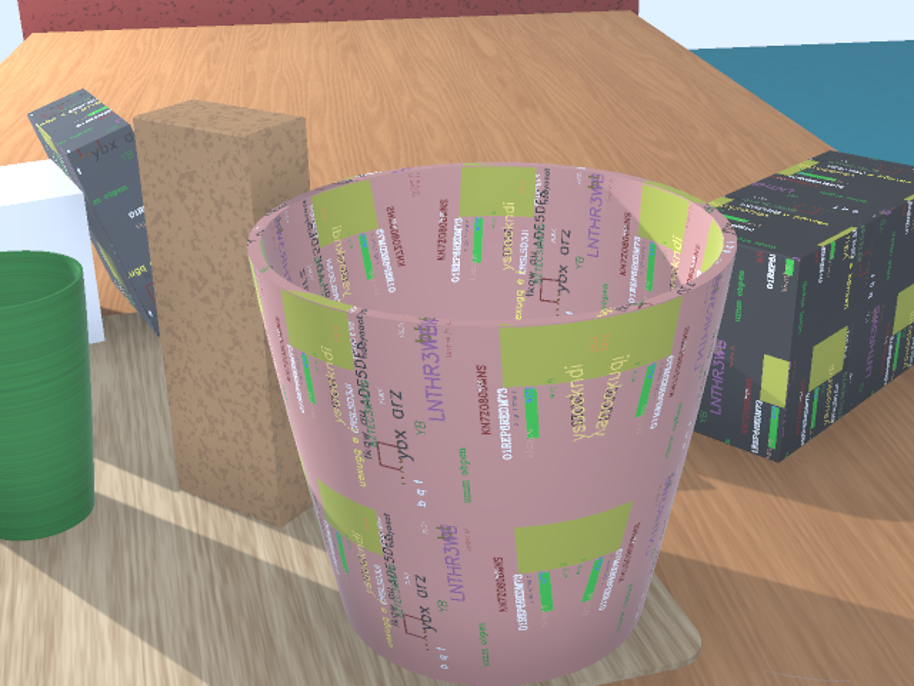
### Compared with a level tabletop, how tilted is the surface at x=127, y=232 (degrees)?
About 90°

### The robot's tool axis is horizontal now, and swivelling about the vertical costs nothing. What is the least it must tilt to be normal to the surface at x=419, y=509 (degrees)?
About 10°

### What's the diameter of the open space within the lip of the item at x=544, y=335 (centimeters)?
About 15.0 centimetres

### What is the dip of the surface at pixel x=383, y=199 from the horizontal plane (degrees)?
About 83°

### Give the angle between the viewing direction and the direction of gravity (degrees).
About 66°

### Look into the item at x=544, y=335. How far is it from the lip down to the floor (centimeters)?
About 13.7 centimetres

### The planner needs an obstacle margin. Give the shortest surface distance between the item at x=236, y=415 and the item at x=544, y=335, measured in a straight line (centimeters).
About 1.5 centimetres

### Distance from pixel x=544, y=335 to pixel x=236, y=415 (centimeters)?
About 19.5 centimetres

